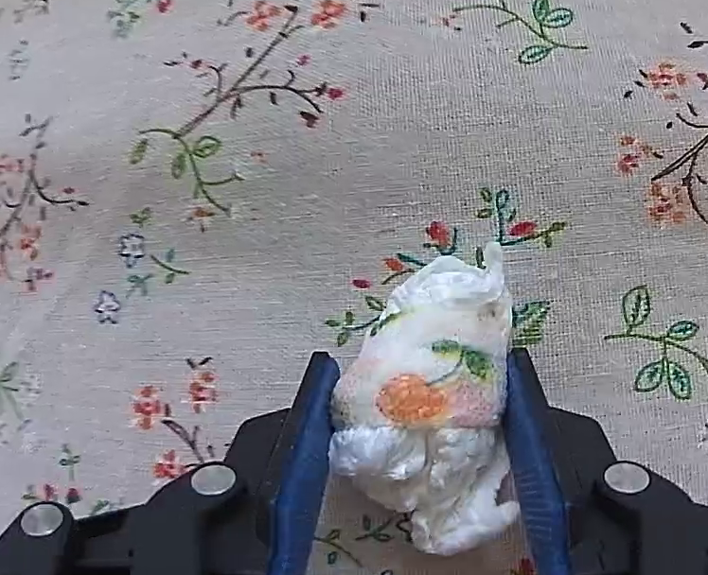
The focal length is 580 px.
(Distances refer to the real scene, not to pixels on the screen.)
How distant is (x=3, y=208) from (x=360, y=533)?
0.150 metres

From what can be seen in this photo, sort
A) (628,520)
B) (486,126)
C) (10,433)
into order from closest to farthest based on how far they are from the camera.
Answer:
1. (628,520)
2. (486,126)
3. (10,433)

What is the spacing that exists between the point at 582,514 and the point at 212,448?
9.3 centimetres

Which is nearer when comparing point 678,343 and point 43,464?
point 678,343

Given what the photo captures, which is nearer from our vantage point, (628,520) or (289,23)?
(628,520)

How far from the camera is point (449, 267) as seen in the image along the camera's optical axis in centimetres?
12.0

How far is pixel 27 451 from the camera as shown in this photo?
0.503 ft

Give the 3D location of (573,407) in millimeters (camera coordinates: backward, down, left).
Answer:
(-119, 27, -47)

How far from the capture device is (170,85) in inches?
6.09

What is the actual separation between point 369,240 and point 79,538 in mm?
91

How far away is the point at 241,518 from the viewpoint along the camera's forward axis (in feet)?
0.256

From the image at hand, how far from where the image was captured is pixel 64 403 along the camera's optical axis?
0.501 feet

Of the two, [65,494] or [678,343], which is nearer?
[678,343]

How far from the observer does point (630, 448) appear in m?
0.114

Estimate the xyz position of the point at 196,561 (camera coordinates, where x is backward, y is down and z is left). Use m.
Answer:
(-0.066, 0.035, 0.020)

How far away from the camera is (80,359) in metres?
0.154

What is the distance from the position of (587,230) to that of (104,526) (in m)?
0.113

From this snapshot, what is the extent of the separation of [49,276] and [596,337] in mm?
152

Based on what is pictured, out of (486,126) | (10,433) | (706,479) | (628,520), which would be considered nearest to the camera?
(628,520)

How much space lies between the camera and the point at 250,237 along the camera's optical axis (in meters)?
0.145

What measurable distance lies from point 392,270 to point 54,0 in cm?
17.7

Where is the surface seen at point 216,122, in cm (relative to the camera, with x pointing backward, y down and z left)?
(-14.8, -4.3, 3.7)

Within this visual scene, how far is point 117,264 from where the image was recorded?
15.4cm
